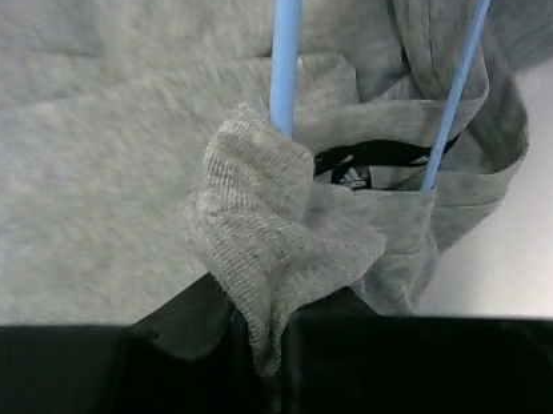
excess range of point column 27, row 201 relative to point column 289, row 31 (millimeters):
136
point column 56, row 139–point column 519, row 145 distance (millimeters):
191
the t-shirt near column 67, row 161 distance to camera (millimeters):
227
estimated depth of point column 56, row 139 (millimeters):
226
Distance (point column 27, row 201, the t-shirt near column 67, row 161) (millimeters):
27
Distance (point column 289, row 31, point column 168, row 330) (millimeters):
58
